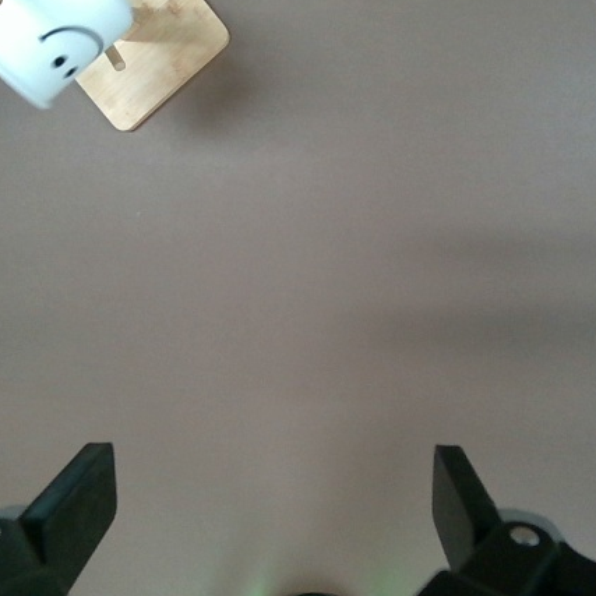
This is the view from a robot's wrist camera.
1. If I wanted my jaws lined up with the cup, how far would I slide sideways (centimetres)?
left 13.0 centimetres
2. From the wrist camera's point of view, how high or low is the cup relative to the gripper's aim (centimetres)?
up 19.6 centimetres
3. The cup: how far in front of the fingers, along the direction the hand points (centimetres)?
15.9 centimetres
